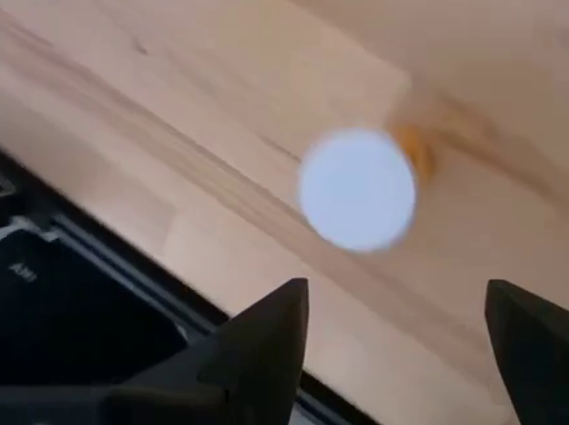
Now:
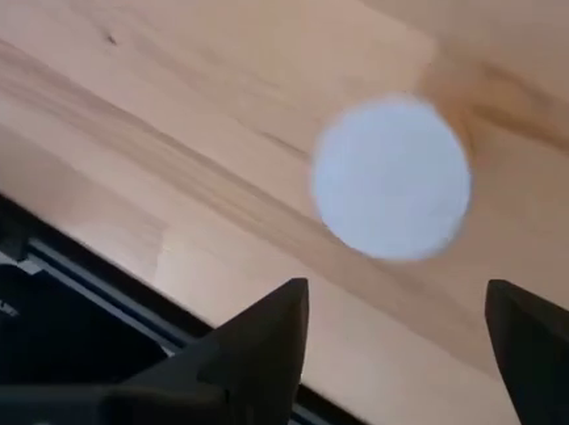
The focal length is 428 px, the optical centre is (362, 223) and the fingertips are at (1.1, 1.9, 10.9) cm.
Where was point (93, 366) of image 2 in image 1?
[100, 329]
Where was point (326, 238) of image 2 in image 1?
[309, 229]
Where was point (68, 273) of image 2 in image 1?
[86, 245]
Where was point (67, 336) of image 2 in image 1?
[78, 300]
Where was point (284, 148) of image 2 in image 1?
[279, 151]
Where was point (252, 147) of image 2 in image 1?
[253, 149]
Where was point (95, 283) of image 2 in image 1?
[109, 256]
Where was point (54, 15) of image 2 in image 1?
[95, 24]
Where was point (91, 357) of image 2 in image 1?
[98, 321]
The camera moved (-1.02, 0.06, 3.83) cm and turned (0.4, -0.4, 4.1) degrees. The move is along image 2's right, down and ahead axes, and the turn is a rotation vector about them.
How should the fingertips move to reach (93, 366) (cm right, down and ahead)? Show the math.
In image 1: (100, 329)
Lens distortion: small
With the camera's turn undone = (100, 329) rotated by (-0.4, 0.4, -4.1) degrees = (112, 350)
Disparity in x = 112 − 93 = 19 px
Pixels from centre = 112 − 362 = -250 px
Depth = (focal length × move right − pixels from centre × move ahead) ÷ disparity = (428 × (-1.02) − (-250) × 3.83) ÷ 19 = (-436.56 − (-957.5)) ÷ 19 = 520.94 ÷ 19 = 27.4 cm
Right of the camera ≈ -17.4 cm
Down from the camera ≈ 9.3 cm
Offset = (right, down, depth) − fingertips = (-17.4, 9.3, 27.4) − (1.1, 1.9, 10.9) = (-18.5, 7.4, 16.5) cm
Would the fingertips close on that exact spot? no
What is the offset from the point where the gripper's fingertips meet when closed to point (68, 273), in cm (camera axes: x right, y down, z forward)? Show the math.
In image 1: (86, 245)
Lens distortion: small
With the camera's turn undone = (86, 245) rotated by (-0.4, 0.4, -4.1) degrees = (92, 267)
Disparity in x = 92 − 68 = 24 px
Pixels from centre = 92 − 362 = -270 px
Depth = (focal length × move right − pixels from centre × move ahead) ÷ disparity = (428 × (-1.02) − (-270) × 3.83) ÷ 24 = (-436.56 − (-1034.1)) ÷ 24 = 597.54 ÷ 24 = 24.9 cm
Right of the camera ≈ -17.3 cm
Down from the camera ≈ 2.9 cm
Offset = (right, down, depth) − fingertips = (-17.3, 2.9, 24.9) − (1.1, 1.9, 10.9) = (-18.4, 1.0, 14.0) cm
Would the fingertips close on that exact spot? no
